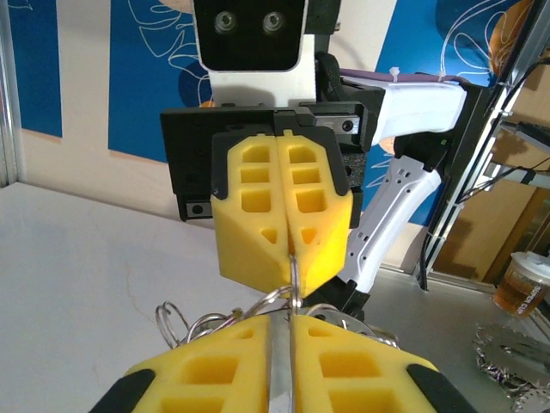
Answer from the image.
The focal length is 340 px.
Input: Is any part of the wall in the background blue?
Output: Yes, some panels are blue.
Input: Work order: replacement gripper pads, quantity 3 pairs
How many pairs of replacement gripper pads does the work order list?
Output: The work order lists 3 pairs of replacement gripper pads.
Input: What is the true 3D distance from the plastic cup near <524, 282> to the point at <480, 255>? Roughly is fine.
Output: The real-world distance between the plastic cup near <524, 282> and the point at <480, 255> is approximately 0.31 meters.
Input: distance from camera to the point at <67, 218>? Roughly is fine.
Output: The camera sees the point at <67, 218> at a depth of 0.72 meters.
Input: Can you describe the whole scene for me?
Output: Two sets of yellow gripper fingers meet over a pale tabletop, with metal rings between them. Behind them are a white and black robot arm and a wall with blue panels decorated with white line drawings. On the right, there is a cup with an amber-coloured drink and a tangle of shiny material.
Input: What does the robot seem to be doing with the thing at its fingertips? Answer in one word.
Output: Grasping
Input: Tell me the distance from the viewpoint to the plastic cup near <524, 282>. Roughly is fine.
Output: Looking through the camera, the plastic cup near <524, 282> is about 0.72 meters away.
